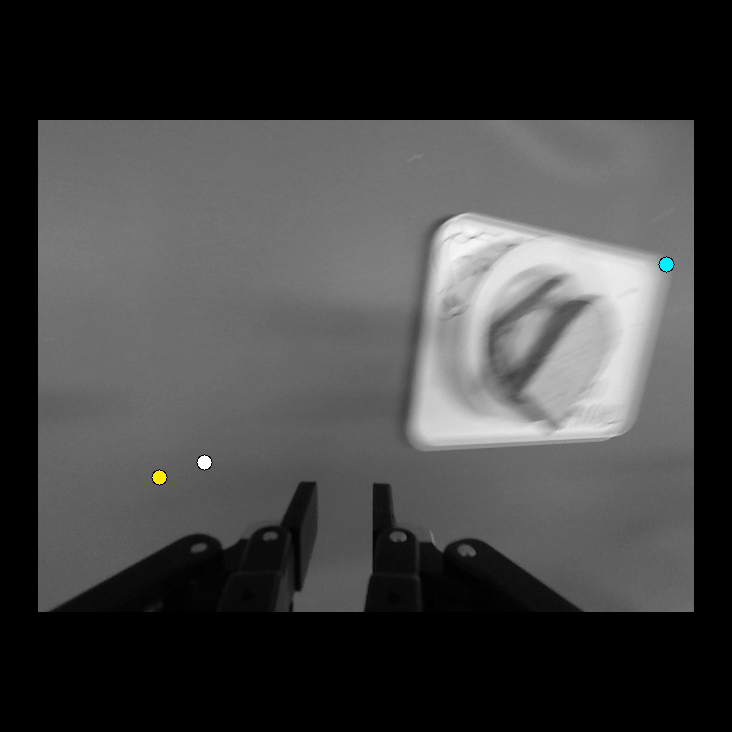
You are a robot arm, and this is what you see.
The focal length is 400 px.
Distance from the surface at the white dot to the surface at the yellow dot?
4 centimeters
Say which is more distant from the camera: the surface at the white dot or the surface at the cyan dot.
the surface at the cyan dot
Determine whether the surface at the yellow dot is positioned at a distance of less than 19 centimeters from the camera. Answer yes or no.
no
